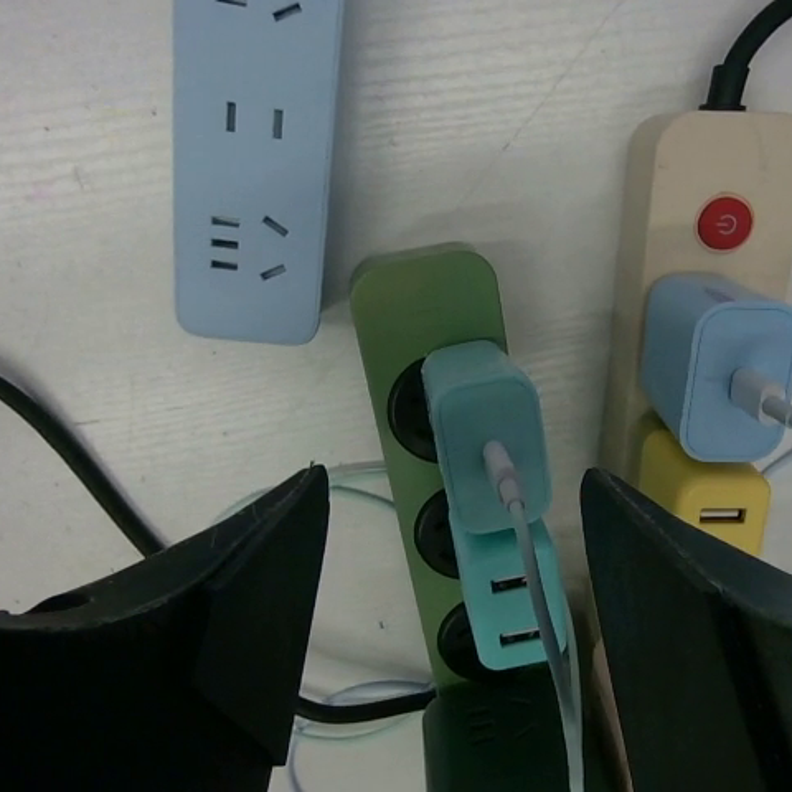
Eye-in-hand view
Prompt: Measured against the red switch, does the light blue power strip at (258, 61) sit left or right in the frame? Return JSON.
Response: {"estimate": "left"}

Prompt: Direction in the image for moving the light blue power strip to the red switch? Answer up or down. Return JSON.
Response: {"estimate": "down"}

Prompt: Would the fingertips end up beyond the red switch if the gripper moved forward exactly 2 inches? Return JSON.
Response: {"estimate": false}

